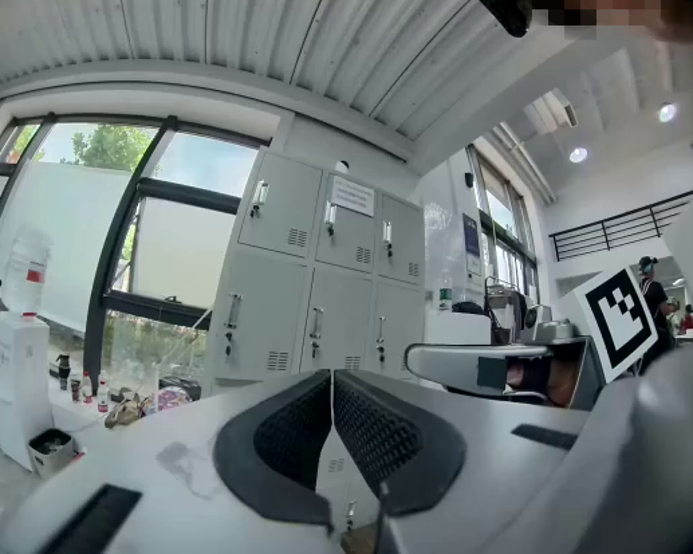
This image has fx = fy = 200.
Operator: closer to camera: the spot at (205, 130) or the lockers at (317, 285)?
Robot: the lockers at (317, 285)
Operator: Out of the spot at (248, 381) and the spot at (371, 222), which is closer in?
Robot: the spot at (248, 381)
Operator: Is it the case that the spot at (268, 156) is closer to the camera than the spot at (485, 333)?
Robot: yes
Operator: Checking: how far is the lockers at (317, 285) from the spot at (371, 222)?
Robot: approximately 403mm
